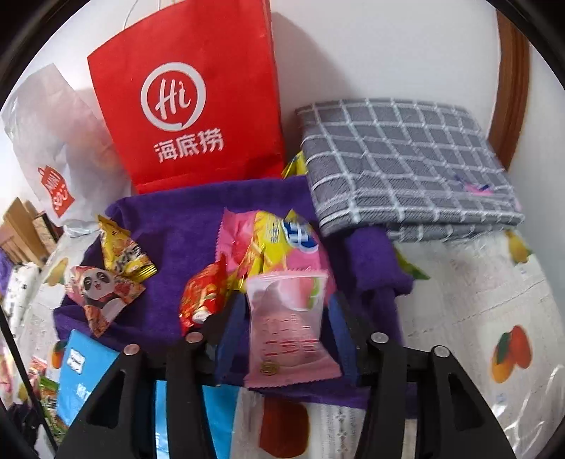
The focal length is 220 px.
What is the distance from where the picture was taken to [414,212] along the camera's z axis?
17.1cm

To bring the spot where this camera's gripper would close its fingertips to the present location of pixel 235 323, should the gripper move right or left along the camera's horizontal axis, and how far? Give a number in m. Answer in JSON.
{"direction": "left", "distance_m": 0.024}

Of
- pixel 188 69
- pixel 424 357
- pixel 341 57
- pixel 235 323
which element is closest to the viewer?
pixel 424 357

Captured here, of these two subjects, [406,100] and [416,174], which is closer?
[416,174]

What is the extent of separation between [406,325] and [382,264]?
0.186ft

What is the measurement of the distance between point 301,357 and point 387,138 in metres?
0.28

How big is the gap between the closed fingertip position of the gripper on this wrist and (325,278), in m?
0.03

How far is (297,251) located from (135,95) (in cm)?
25.0

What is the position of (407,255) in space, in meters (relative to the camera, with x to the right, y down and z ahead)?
(0.119, 0.015, 0.193)

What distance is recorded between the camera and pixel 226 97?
0.601 feet

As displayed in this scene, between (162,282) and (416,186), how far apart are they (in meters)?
0.28

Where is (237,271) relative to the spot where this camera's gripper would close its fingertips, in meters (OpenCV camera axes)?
(-0.038, -0.013, 0.028)

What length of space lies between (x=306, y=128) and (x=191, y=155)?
150mm

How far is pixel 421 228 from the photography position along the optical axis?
18.9 cm

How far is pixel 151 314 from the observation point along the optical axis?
0.17 metres

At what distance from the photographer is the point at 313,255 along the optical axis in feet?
0.48

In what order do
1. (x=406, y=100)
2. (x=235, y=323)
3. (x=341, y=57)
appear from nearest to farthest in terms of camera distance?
(x=235, y=323)
(x=341, y=57)
(x=406, y=100)

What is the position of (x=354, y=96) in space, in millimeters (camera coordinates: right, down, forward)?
(106, -224, 276)

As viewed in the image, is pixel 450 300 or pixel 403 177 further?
pixel 403 177

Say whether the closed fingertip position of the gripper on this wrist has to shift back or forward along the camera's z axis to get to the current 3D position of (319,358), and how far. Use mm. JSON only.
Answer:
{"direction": "back", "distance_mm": 23}

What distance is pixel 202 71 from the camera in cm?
15.8

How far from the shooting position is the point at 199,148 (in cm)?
22.5

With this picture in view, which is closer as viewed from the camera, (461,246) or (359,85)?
(461,246)

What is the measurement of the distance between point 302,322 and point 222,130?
0.21 metres

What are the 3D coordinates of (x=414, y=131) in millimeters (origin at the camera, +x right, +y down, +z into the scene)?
(187, -159, 251)

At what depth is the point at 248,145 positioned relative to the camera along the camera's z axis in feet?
0.74

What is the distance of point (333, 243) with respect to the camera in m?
0.20
